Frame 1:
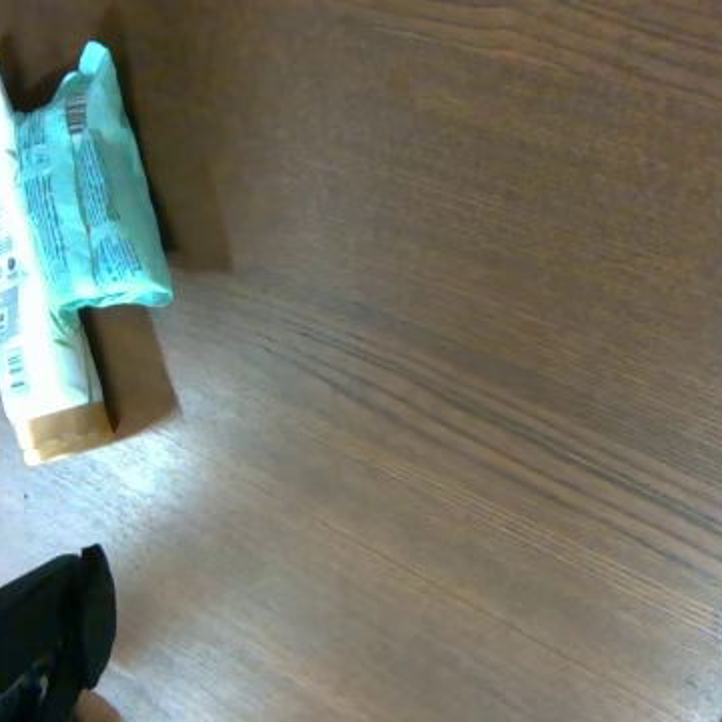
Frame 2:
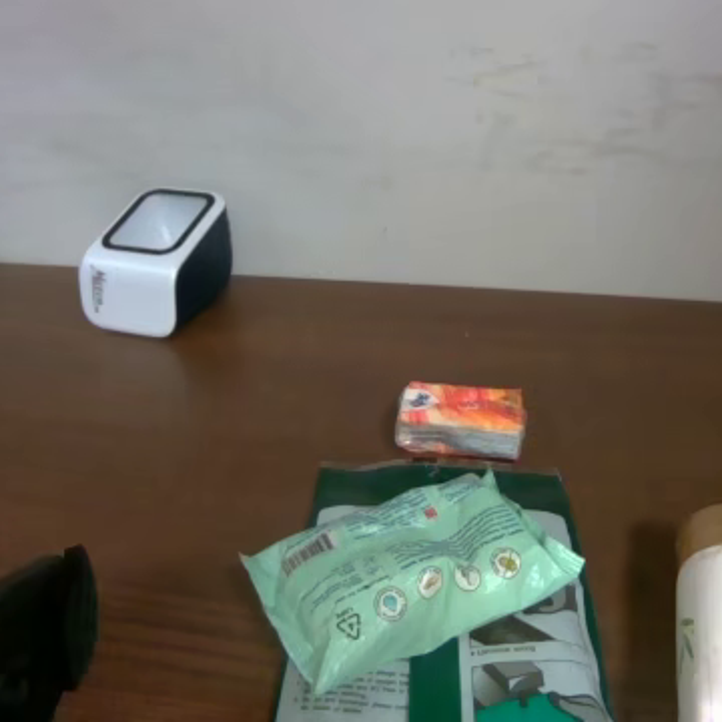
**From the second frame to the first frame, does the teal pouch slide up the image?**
Yes

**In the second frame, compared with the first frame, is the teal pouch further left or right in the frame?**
Right

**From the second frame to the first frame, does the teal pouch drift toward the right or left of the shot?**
Left

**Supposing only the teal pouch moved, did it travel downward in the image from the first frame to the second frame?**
Yes

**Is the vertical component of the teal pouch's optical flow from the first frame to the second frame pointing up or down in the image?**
Down

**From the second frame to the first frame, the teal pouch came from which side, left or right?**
Right

